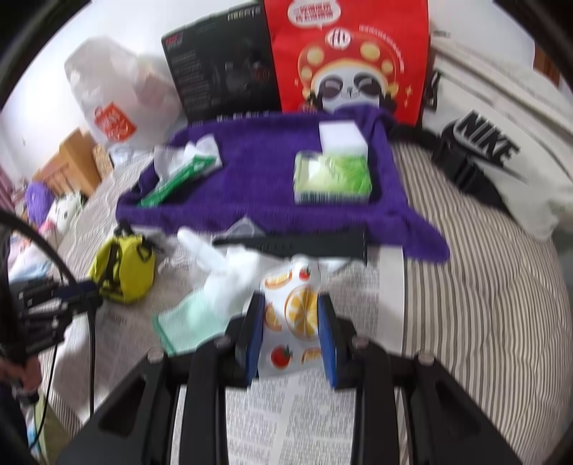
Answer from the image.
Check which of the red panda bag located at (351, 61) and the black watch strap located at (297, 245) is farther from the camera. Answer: the red panda bag
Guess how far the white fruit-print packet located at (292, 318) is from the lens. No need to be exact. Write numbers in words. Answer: eleven centimetres
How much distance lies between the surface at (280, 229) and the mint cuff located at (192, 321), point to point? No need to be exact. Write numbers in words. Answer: ten centimetres
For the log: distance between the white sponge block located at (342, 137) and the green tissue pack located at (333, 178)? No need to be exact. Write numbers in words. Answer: seven centimetres
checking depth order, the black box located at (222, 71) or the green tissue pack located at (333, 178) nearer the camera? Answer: the green tissue pack
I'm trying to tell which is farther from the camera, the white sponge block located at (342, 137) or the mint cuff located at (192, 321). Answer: the white sponge block
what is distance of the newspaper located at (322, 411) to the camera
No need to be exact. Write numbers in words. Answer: eleven centimetres
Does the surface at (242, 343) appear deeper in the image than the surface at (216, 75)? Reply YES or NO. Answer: NO
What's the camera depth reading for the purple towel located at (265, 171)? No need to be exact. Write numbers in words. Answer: twenty-six centimetres
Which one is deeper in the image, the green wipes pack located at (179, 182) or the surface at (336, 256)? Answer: the green wipes pack located at (179, 182)
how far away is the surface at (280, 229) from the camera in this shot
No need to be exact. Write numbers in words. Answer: eighteen centimetres
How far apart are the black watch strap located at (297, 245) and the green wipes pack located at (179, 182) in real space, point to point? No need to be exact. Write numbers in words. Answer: nineteen centimetres
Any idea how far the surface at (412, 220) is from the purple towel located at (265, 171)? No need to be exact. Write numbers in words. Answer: eighteen centimetres
